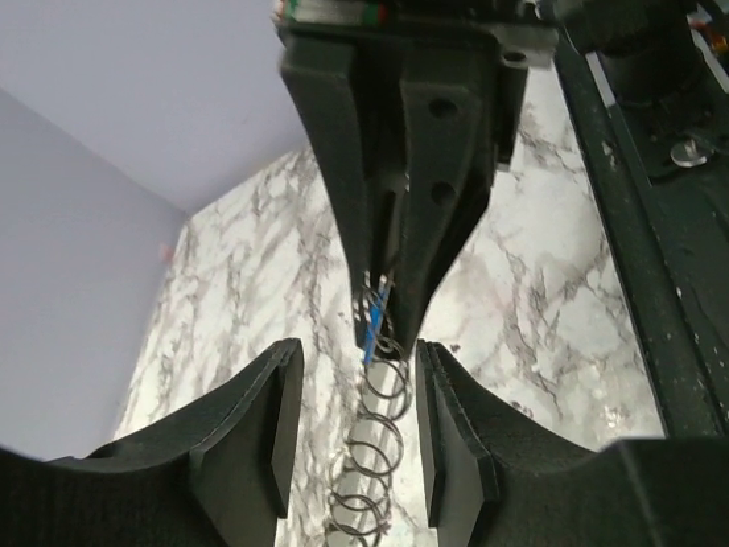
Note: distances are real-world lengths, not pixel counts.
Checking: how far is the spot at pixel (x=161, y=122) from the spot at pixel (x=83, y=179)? Around 16.5cm
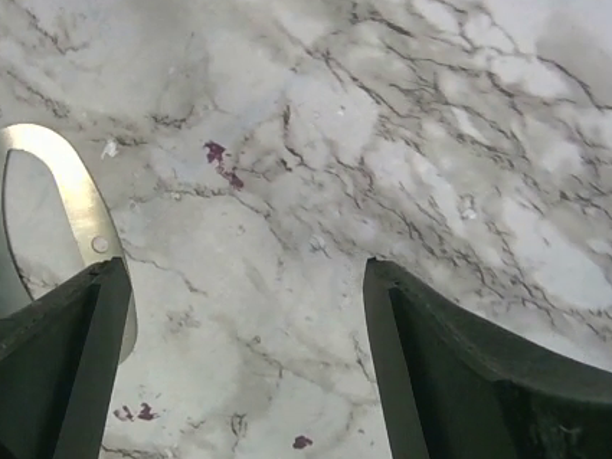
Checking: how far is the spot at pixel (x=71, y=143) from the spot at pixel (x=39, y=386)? Around 17.1cm
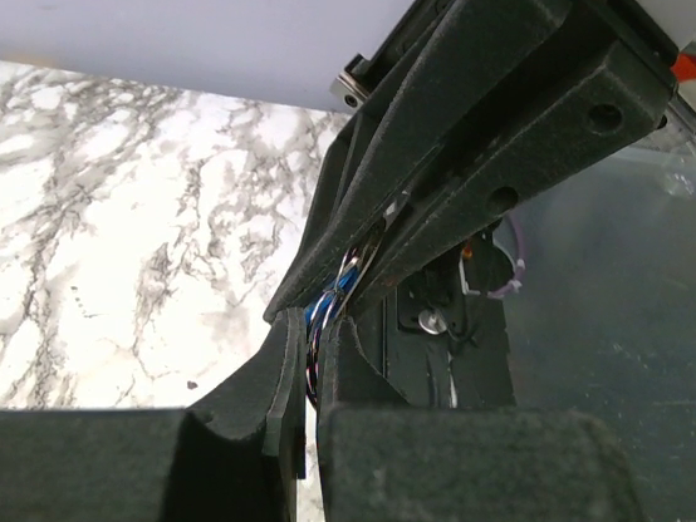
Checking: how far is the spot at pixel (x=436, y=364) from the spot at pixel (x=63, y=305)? Around 35.5cm
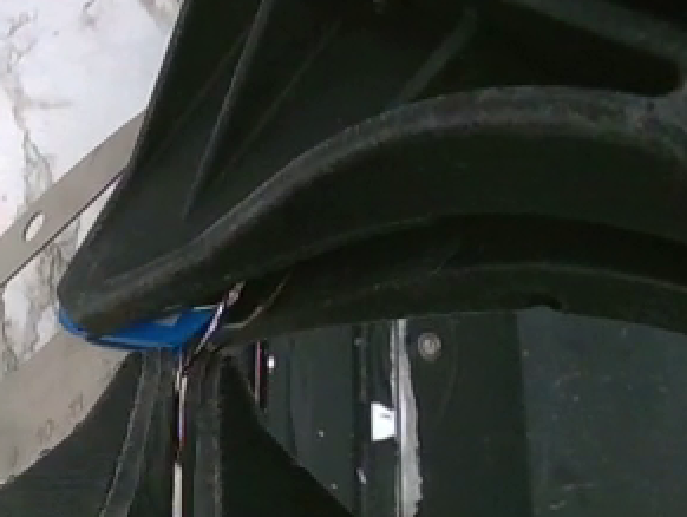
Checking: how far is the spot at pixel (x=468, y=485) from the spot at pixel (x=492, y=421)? Around 3.2cm
